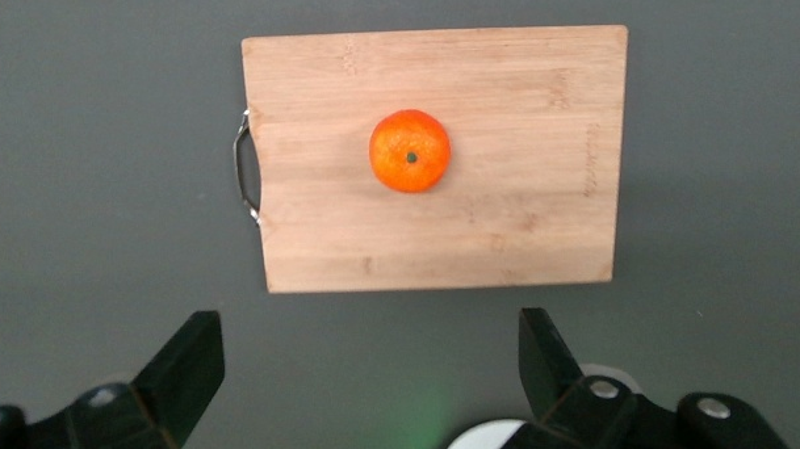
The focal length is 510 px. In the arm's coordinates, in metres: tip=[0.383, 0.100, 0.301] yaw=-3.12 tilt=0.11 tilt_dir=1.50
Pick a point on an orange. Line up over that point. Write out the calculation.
Orange: pixel (410, 143)
Going straight down, the gripper lands at: (394, 168)
Offset right in the picture ≈ 0.013 m
Offset up in the picture ≈ 0.019 m
Picture right, in the arm's axes = (cos(yaw), sin(yaw)) = (cos(-3.12), sin(-3.12)) = (-1.000, -0.022)
Picture up, in the arm's axes = (-sin(yaw), cos(yaw)) = (0.022, -1.000)
Move = offset right * picture right + offset up * picture up = 0.013 * (-1.000, -0.022) + 0.019 * (0.022, -1.000) = (-0.013, -0.019) m
Goal = tip + move = (0.383, 0.100) + (-0.013, -0.019) = (0.370, 0.081) m
Length of the move = sqrt((-0.013)^2 + (-0.019)^2) = 0.023 m
Lined up already (within 0.02 m)? 0.023 >= 0.02, so no
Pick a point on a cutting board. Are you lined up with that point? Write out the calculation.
Cutting board: pixel (527, 99)
Going straight down, the gripper lands at: (394, 168)
Offset right in the picture ≈ 0.116 m
Offset up in the picture ≈ 0.047 m
Picture right, in the arm's axes = (cos(yaw), sin(yaw)) = (cos(-3.12), sin(-3.12)) = (-1.000, -0.022)
Picture up, in the arm's axes = (-sin(yaw), cos(yaw)) = (0.022, -1.000)
Move = offset right * picture right + offset up * picture up = 0.116 * (-1.000, -0.022) + 0.047 * (0.022, -1.000) = (-0.115, -0.050) m
Goal = tip + move = (0.383, 0.100) + (-0.115, -0.050) = (0.268, 0.050) m
Length of the move = sqrt((-0.115)^2 + (-0.050)^2) = 0.125 m
Lined up (within 0.02 m)? 0.125 >= 0.02, so no
